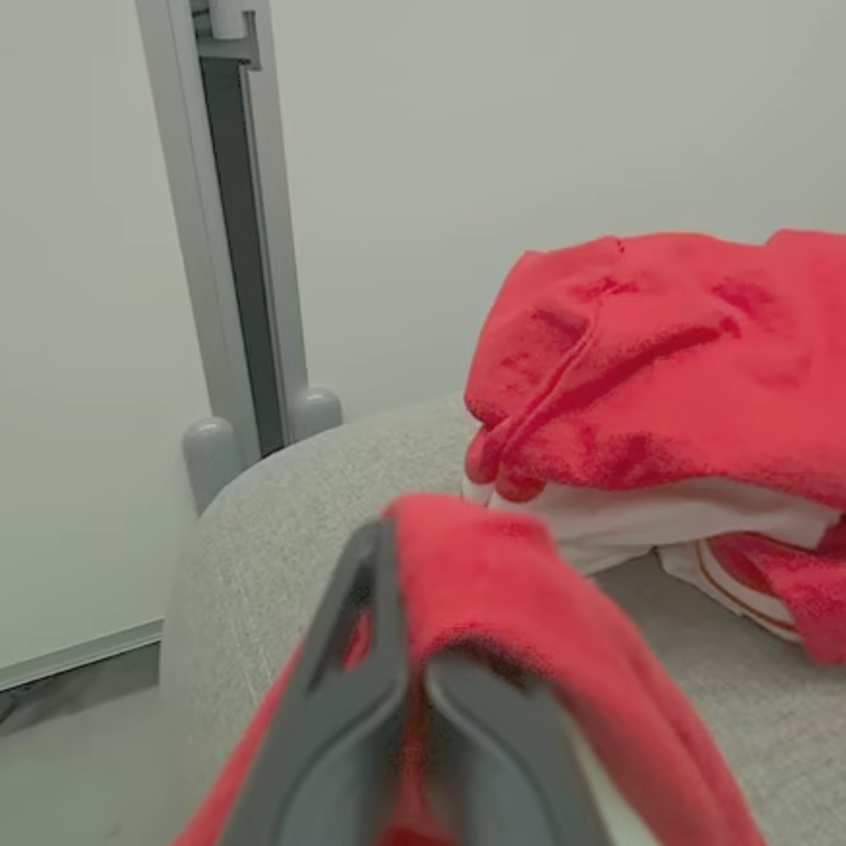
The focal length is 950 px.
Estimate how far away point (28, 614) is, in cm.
68.6
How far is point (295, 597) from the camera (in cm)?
33.2
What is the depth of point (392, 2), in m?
0.595
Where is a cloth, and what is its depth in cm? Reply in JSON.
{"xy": [771, 413], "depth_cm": 22.6}
